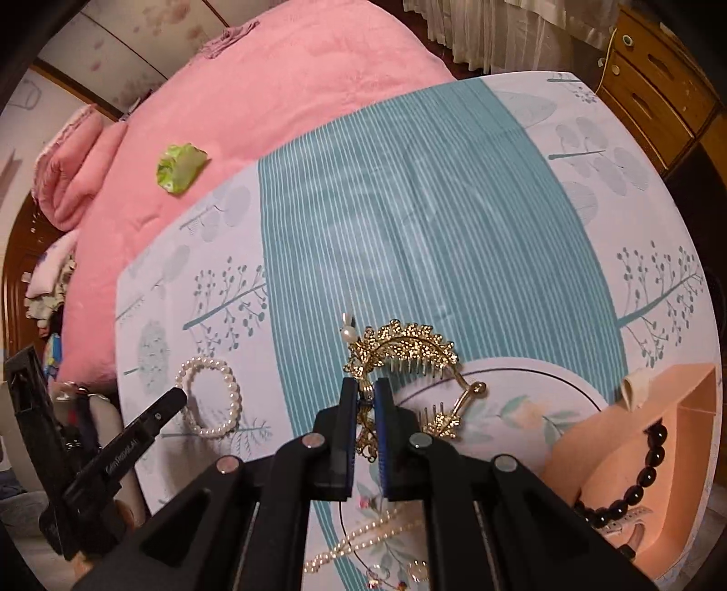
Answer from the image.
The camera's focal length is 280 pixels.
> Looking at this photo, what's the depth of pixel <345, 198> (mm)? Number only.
192
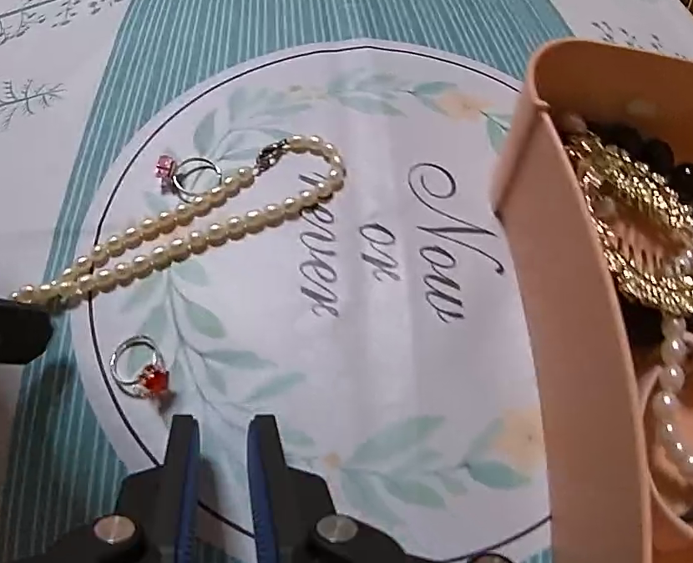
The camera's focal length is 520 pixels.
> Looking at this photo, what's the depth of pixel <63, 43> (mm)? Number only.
214
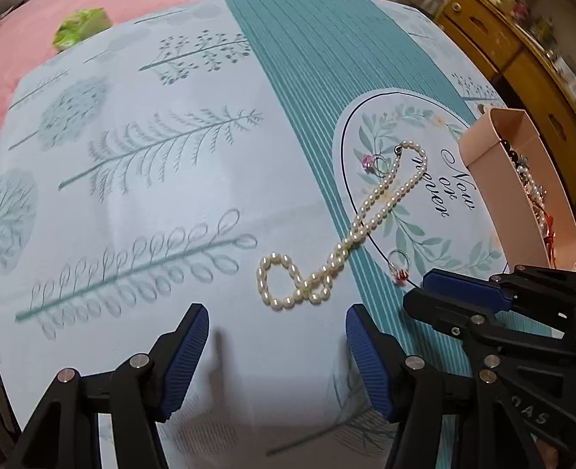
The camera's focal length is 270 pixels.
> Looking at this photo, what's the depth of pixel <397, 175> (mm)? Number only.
186
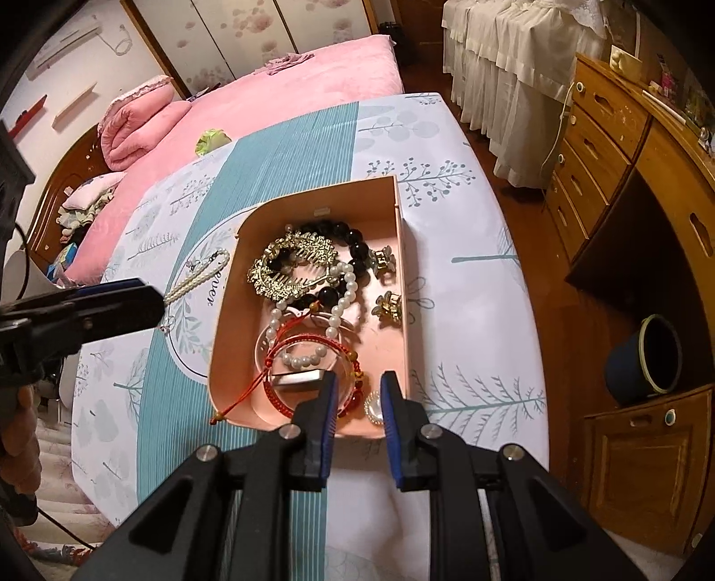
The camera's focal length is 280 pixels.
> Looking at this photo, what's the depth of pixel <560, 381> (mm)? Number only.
674
